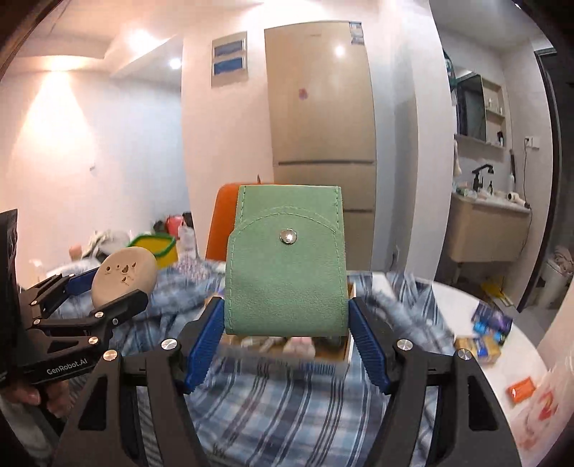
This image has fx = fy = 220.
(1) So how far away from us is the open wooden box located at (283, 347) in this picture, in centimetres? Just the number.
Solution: 30.9
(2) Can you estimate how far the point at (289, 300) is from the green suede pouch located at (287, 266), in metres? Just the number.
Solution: 0.019
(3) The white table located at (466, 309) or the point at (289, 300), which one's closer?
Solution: point at (289, 300)
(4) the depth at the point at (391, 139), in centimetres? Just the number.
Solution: 133.0
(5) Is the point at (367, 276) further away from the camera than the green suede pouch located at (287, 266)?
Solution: yep
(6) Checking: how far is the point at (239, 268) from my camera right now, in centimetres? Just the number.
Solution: 12.4
